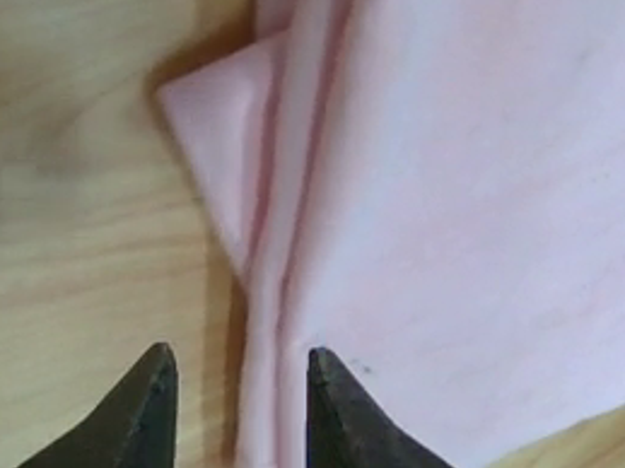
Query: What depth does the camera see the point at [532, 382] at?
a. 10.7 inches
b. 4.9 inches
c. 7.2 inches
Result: a
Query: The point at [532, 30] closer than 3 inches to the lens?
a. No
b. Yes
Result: a
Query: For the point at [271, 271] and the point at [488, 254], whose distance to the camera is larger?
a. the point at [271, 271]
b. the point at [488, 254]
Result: b
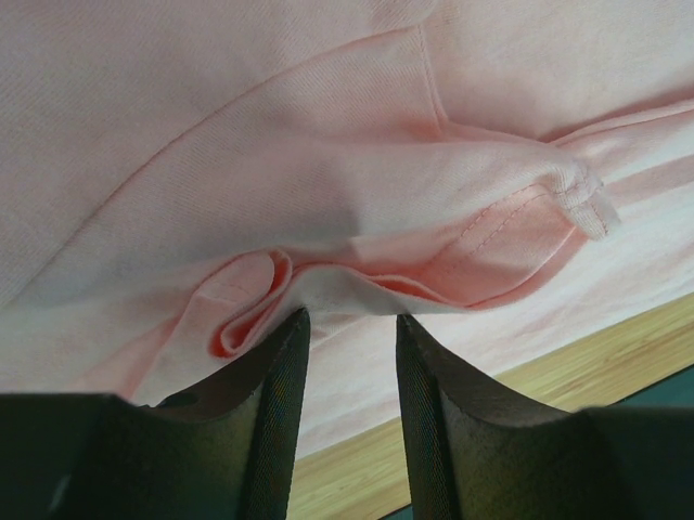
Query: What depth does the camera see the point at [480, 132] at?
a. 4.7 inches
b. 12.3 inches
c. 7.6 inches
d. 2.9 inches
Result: a
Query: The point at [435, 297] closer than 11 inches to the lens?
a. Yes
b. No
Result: a
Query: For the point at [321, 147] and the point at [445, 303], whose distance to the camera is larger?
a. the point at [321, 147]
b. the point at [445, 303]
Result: b
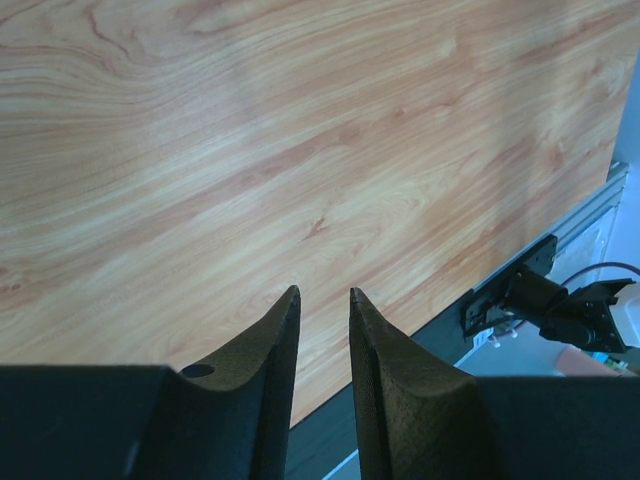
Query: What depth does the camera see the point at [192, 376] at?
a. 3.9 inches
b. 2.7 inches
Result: b
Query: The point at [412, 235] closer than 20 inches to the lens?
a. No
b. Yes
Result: b
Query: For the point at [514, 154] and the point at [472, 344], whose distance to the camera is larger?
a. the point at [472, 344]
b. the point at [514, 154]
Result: a
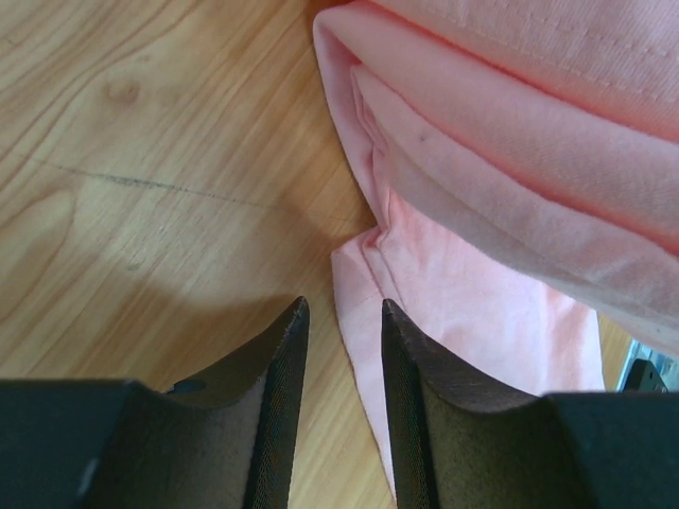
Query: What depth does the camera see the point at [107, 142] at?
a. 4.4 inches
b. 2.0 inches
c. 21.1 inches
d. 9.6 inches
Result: a
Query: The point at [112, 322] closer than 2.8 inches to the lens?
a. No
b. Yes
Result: a
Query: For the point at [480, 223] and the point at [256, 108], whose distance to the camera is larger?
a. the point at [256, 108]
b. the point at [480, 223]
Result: a
